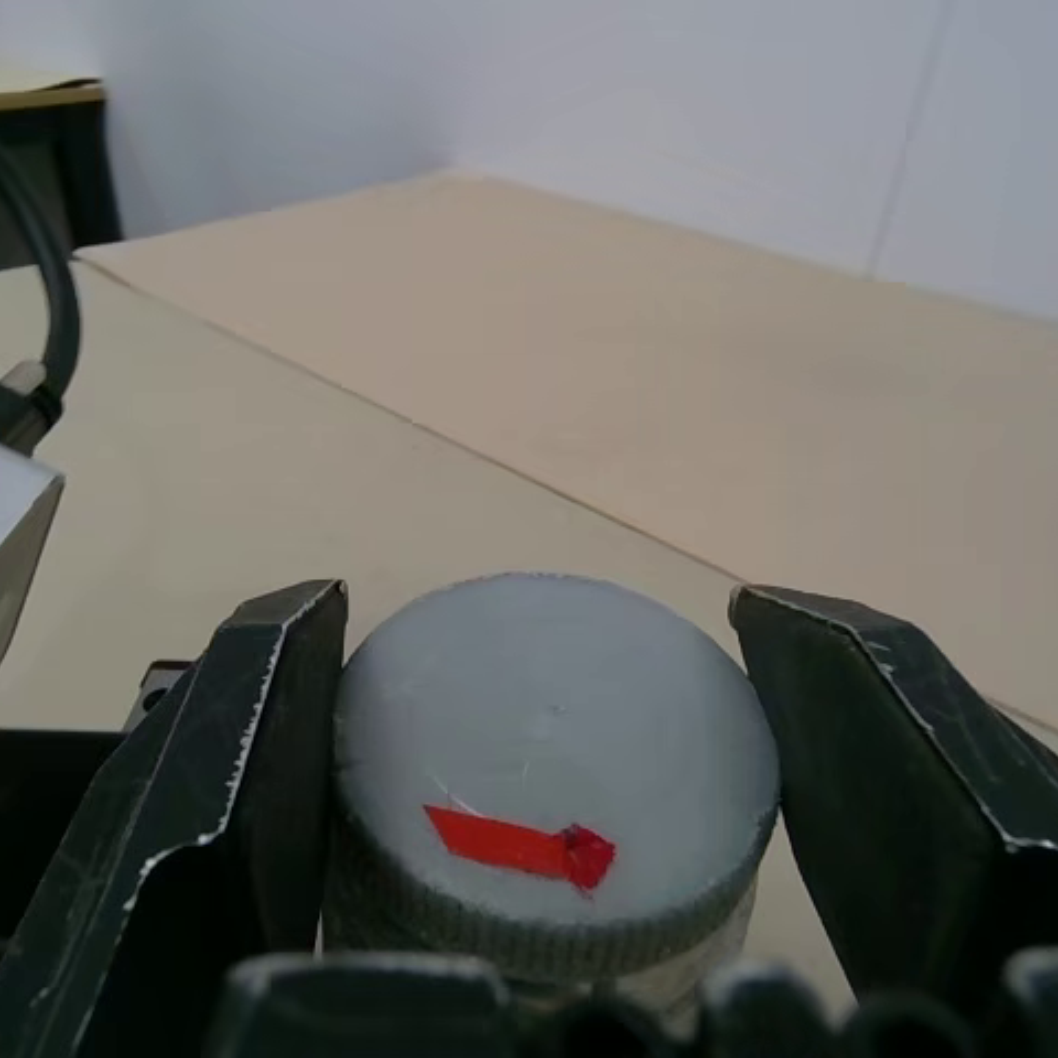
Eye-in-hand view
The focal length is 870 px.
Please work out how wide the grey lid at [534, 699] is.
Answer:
4.2 cm
